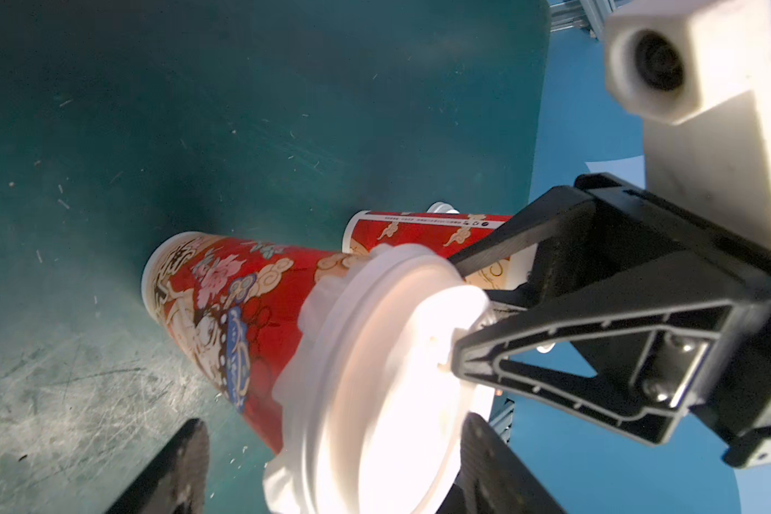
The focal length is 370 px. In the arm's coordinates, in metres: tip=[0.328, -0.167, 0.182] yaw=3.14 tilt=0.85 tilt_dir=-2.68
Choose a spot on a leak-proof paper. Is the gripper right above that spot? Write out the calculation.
Leak-proof paper: pixel (308, 311)
Where the gripper would land: (331, 417)
Gap right in the image: about 0.008 m (measured parallel to the ground, though from here the point appears left of the landing spot)
Gap up in the image: about 0.019 m
Image right, in the arm's axes = (cos(yaw), sin(yaw)) = (cos(3.14), sin(3.14)) = (-1.000, 0.002)
Image up, in the arm's axes = (-sin(yaw), cos(yaw)) = (-0.002, -1.000)
Move = gap right * image right + gap up * image up = 0.008 * (-1.000, 0.002) + 0.019 * (-0.002, -1.000) = (-0.008, -0.019) m
Target = tip + move = (0.328, -0.167) + (-0.008, -0.019) = (0.320, -0.186) m
Distance to move = sqrt((-0.008)^2 + (-0.019)^2) = 0.021 m
Lined up (within 0.02 m)? 0.021 >= 0.02, so no
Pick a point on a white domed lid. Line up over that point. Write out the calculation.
White domed lid: pixel (384, 369)
Where the gripper would land: (331, 417)
Gap right in the image: about 0.012 m
Gap up in the image: about 0.010 m
Image right, in the arm's axes = (cos(yaw), sin(yaw)) = (cos(3.14), sin(3.14)) = (-1.000, 0.002)
Image up, in the arm's axes = (-sin(yaw), cos(yaw)) = (-0.002, -1.000)
Move = gap right * image right + gap up * image up = 0.012 * (-1.000, 0.002) + 0.010 * (-0.002, -1.000) = (-0.012, -0.010) m
Target = tip + move = (0.328, -0.167) + (-0.012, -0.010) = (0.316, -0.177) m
Distance to move = sqrt((-0.012)^2 + (-0.010)^2) = 0.016 m
Lined up already (within 0.02 m)? 0.016 < 0.02, so yes
